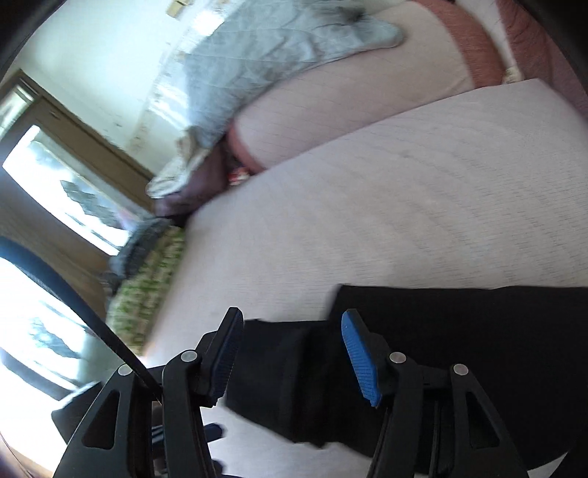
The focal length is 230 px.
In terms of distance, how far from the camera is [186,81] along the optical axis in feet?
1.717

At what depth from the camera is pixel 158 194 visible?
79.7 centimetres

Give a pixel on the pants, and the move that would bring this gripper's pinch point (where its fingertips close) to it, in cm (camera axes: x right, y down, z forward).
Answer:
(459, 342), offset (13.4, 3.6, 0.5)

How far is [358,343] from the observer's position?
0.086 meters

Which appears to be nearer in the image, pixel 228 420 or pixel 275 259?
pixel 228 420

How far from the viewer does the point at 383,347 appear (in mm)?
80

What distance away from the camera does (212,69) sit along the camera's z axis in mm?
431

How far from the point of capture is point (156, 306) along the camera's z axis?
64.3 cm

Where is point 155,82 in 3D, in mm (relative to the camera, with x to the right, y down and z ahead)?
(-602, -752, 664)

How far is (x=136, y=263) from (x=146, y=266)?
0.035 meters

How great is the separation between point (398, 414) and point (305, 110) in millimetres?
549

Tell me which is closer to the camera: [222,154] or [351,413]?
[351,413]

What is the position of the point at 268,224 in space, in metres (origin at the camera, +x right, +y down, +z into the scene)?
(-0.041, -0.050, 0.428)

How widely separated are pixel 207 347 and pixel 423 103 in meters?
0.513

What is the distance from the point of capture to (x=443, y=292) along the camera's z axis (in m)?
0.169

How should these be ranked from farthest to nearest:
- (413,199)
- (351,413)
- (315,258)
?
1. (315,258)
2. (413,199)
3. (351,413)

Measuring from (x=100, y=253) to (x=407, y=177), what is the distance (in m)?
1.449

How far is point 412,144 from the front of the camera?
0.258m
